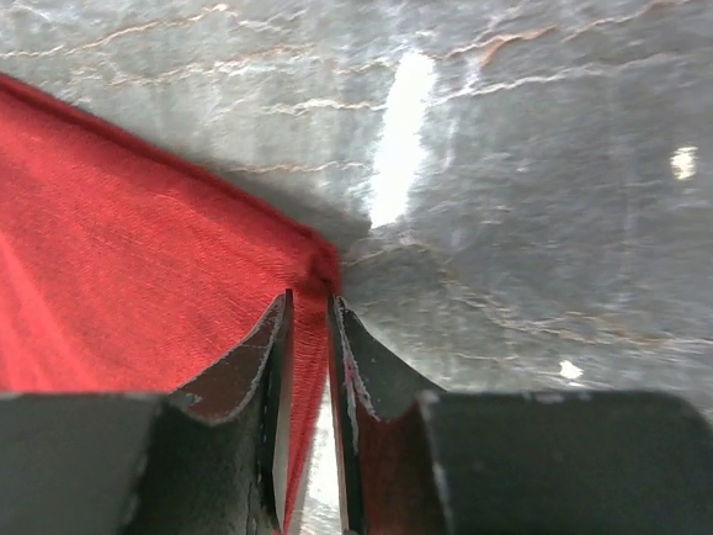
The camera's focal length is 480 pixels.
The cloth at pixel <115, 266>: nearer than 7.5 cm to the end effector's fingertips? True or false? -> false
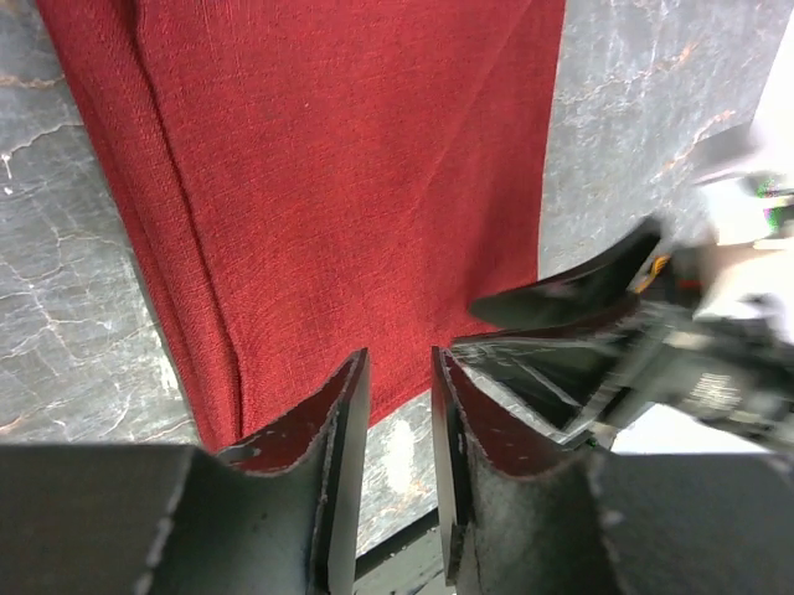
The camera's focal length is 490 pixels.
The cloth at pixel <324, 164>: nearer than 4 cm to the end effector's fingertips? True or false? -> false
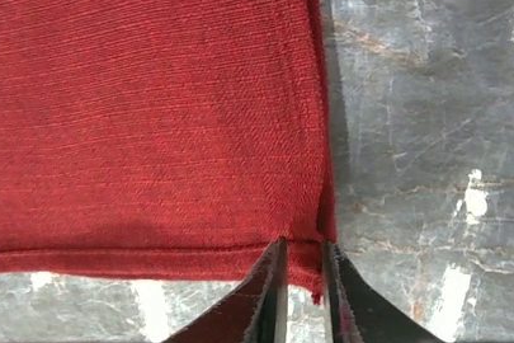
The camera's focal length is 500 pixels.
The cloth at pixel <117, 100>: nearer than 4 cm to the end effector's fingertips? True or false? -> false
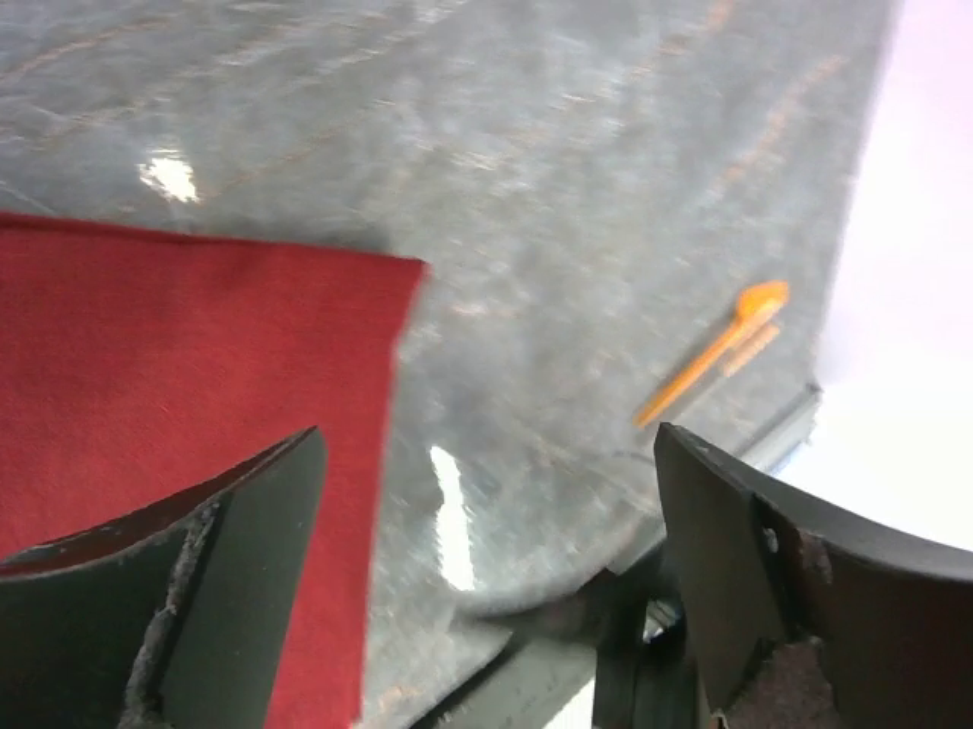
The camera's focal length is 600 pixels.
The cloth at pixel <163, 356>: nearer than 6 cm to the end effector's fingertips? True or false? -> false
